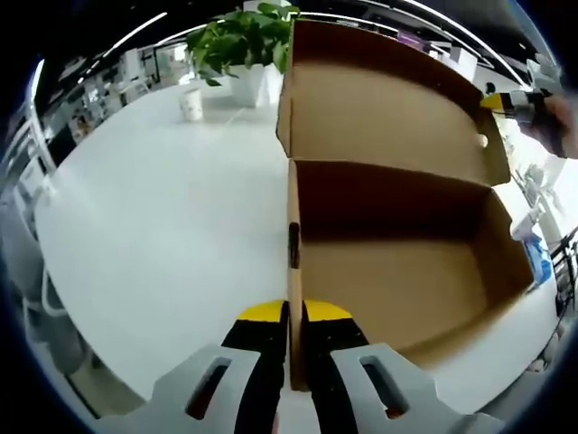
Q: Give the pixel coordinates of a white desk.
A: (153, 226)
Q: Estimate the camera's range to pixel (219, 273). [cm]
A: Maybe 17.6 centimetres.
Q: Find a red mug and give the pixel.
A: I can't spot any red mug.
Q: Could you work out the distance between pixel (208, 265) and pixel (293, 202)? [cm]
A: I'd say 12.4 centimetres.
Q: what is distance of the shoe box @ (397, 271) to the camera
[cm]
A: Maybe 18.3 centimetres.
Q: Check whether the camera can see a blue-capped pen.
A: no
